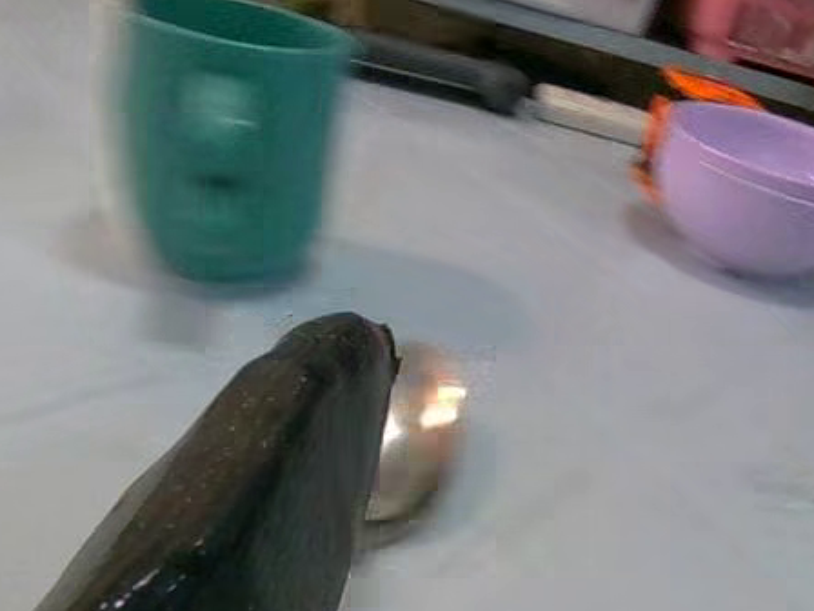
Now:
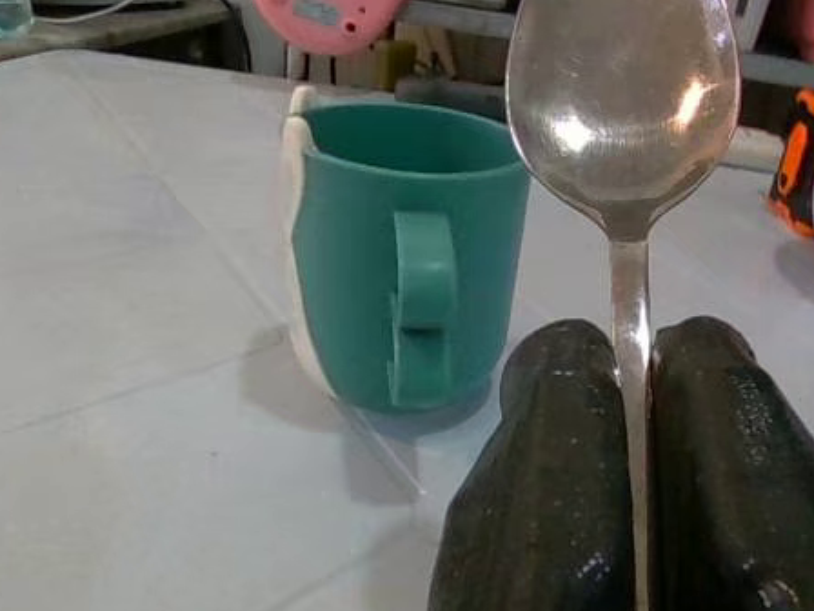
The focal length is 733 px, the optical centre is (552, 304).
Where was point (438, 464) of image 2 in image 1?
[236, 322]
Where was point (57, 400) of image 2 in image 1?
out of view
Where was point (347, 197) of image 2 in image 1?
[163, 56]
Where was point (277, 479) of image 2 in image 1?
[81, 319]
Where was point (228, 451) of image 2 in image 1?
[36, 294]
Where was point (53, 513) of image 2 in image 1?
out of view
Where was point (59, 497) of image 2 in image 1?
out of view
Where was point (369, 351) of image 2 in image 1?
[182, 210]
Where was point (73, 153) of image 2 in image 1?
out of view
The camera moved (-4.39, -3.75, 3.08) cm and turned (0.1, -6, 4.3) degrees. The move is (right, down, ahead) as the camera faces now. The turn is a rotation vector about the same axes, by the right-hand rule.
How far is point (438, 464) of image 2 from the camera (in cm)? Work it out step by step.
Same point in image 1: (236, 322)
Lens distortion: small
Without the rotation = (236, 322) rotated by (-0.1, 6, -4.3) degrees = (325, 343)
Shift in y = 343 - 464 = -121 px
Pixels from centre = 343 - 304 = 39 px
Depth = (focal length * move down - pixels from centre * move ahead) / shift = (733 * (-3.75) - 39 * 3.08) / (-121) = (-2748.75 - 120.12) / (-121) = -2868.87 / (-121) = 23.7 cm
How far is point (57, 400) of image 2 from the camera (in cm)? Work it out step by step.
Same point in image 1: out of view, so can't triangulate
Depth: about 23.7 cm
